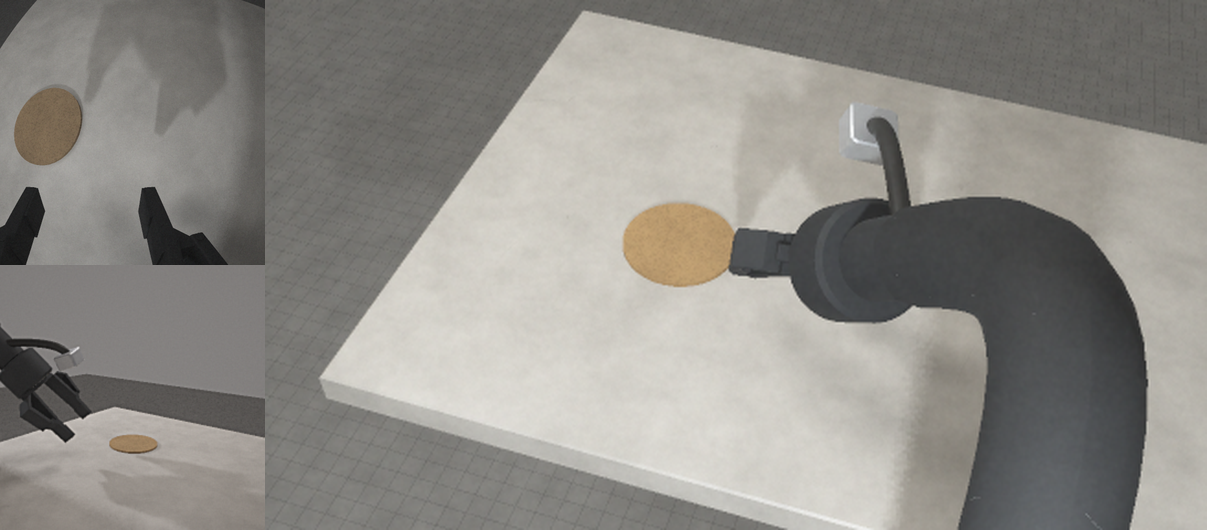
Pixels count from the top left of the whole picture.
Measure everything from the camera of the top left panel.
1. I'm trying to figure out if the spot at (132, 61) or the spot at (56, 250) is closer to the camera. Which?
spot at (56, 250)
2. How far is the coaster at (48, 126) from me, looking through this camera in meters?
0.192
3. Tell me the distance between the camera and the spot at (100, 14). I need it in meters.
0.245
4. how much further is the spot at (109, 35) than the spot at (214, 64) from the cam
I need it in meters.
0.033
5. depth of the spot at (215, 1)
I need it in meters.
0.227
